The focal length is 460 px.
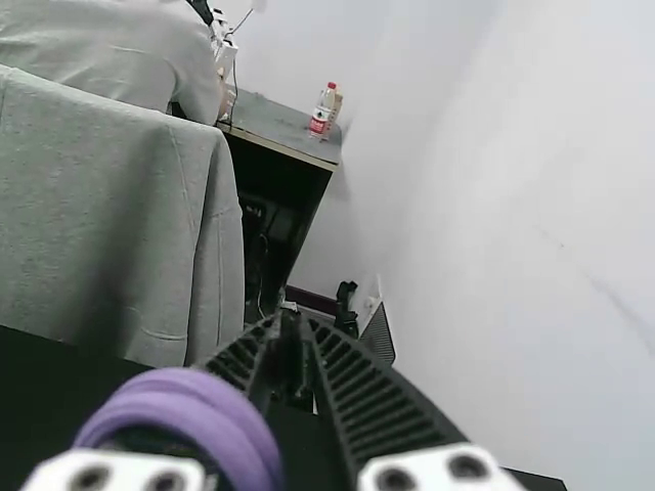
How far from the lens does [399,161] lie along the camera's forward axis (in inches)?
65.29

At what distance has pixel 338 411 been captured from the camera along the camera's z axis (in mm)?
95

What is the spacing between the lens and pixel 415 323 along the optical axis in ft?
4.098

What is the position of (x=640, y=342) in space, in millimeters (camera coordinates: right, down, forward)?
(405, 128, 587)

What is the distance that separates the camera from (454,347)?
1.014 m

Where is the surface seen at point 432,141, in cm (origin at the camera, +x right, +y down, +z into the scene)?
(36.8, -33.0, 153.2)

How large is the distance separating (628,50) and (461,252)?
52.4cm

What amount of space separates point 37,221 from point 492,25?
4.176 ft

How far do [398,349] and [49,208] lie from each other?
96.0 centimetres

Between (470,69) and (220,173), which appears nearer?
(220,173)

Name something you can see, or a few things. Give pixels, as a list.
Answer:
- purple strap [183,414]

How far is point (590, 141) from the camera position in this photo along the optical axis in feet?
2.591

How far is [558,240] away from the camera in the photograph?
79.2 cm

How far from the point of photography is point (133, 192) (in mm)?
643

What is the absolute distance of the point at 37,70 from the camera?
2.476ft

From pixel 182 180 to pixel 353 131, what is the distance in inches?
45.45

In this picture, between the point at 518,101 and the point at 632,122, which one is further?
the point at 518,101

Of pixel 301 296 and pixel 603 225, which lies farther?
pixel 301 296
